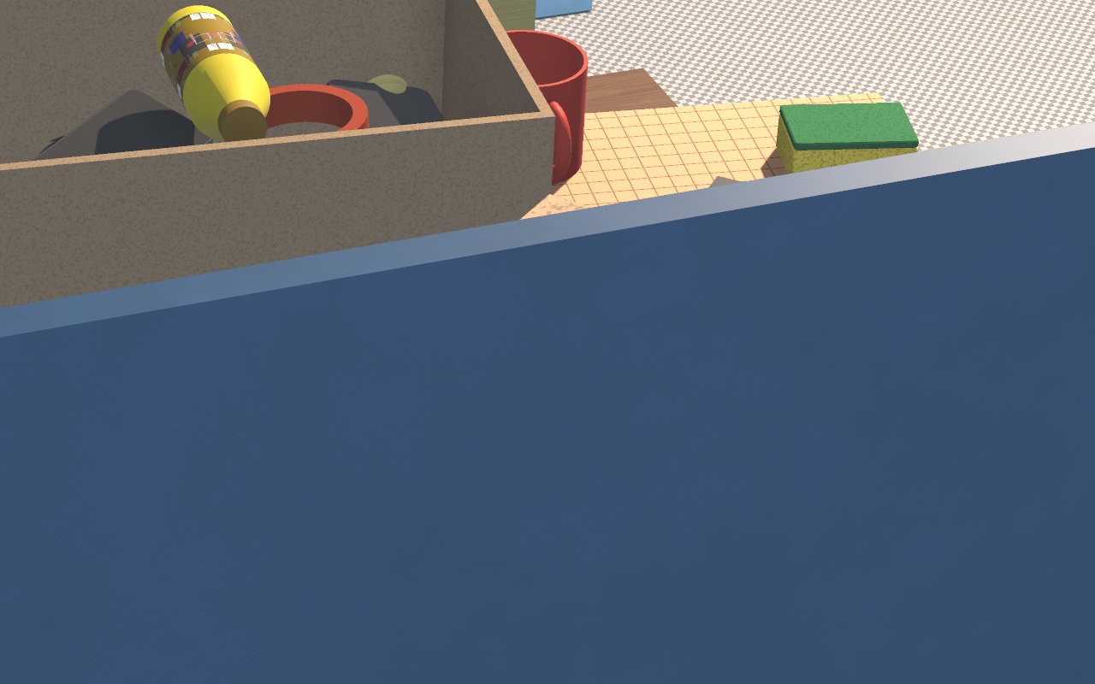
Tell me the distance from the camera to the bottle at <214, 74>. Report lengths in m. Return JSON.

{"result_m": 1.99}

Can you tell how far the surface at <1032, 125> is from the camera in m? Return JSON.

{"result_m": 3.92}

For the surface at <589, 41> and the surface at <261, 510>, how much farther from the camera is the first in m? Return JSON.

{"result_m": 2.82}

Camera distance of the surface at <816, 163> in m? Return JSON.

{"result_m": 2.26}

